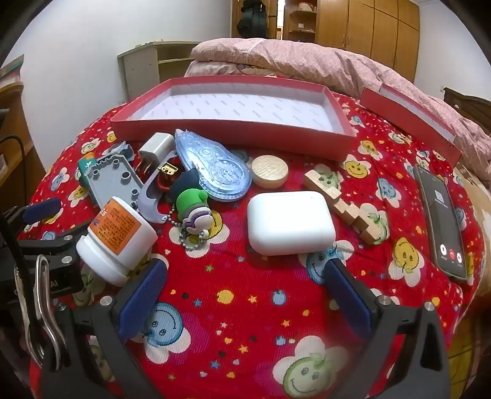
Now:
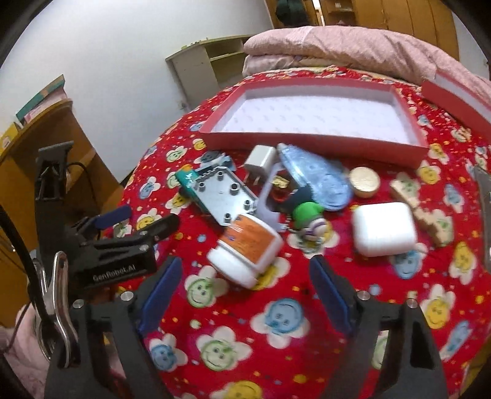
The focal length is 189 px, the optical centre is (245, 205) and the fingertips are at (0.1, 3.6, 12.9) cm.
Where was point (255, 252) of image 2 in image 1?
[115, 240]
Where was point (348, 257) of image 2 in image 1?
[240, 256]
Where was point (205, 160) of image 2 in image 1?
[109, 150]
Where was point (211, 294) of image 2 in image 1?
[90, 291]
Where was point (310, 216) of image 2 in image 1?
[191, 204]
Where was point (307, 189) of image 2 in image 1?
[192, 174]
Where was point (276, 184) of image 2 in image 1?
[164, 170]
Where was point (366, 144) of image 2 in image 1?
[278, 131]
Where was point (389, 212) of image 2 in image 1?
[296, 202]
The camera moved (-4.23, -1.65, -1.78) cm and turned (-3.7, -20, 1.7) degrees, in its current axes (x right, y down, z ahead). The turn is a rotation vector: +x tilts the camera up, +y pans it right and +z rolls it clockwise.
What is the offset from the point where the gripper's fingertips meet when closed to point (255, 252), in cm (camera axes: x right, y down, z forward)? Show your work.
In image 1: (115, 240)
Lens distortion: too large to triangulate
Depth ≈ 12.1 cm
Right of the camera = (x - centre x) * depth / focal length = (255 - 245) * 12.1 / 189 = 0.6 cm
Down from the camera = (y - centre y) * depth / focal length = (252 - 205) * 12.1 / 189 = 3.0 cm
From the fingertips = (right, down, depth) - fingertips = (0.6, 3.0, 12.1) - (0.1, 3.6, 12.9) = (0.5, -0.6, -0.8) cm
Between the fingers? yes
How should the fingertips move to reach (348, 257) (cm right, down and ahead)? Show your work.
In image 1: (240, 256)
Lens distortion: too large to triangulate
Depth ≈ 12.7 cm
Right of the camera ≈ 7.9 cm
Down from the camera ≈ 4.0 cm
From the fingertips = (right, down, depth) - fingertips = (7.9, 4.0, 12.7) - (0.1, 3.6, 12.9) = (7.8, 0.4, -0.2) cm
Between the fingers? no
